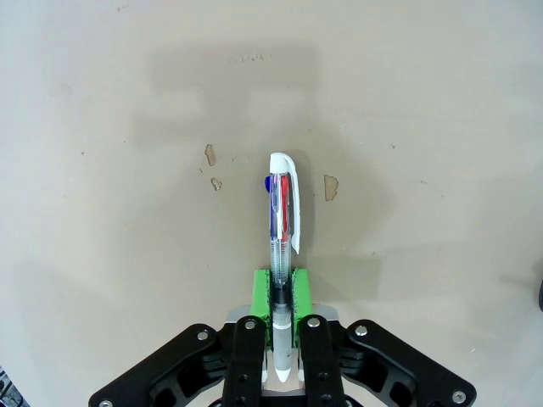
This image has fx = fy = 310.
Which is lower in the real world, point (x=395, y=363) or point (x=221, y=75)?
Point (x=221, y=75).
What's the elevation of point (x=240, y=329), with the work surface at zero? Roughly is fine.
0.06 m.
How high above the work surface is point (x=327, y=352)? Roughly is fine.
0.07 m.
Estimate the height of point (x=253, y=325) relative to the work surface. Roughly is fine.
0.05 m.
